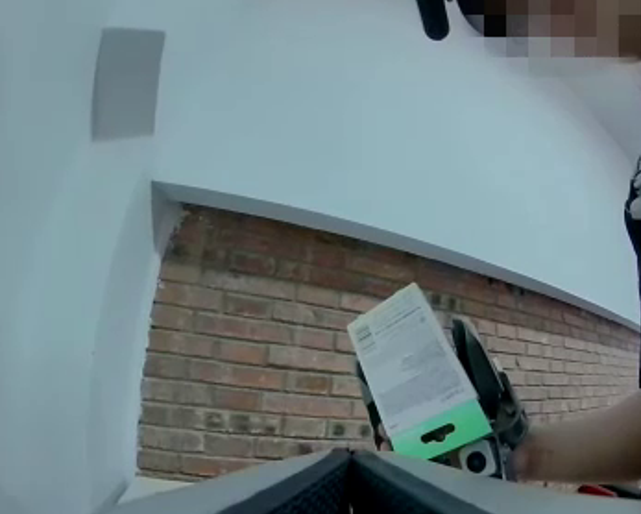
1. Find the depth of point (x=388, y=98). Measure in m.
0.798 m
2. How far is point (x=342, y=298) from me, looking through this camera (m)?
0.753 m
3. Looking at this photo, is point (x=300, y=244) or point (x=606, y=335) farther from where the picture was taken?
Point (x=606, y=335)
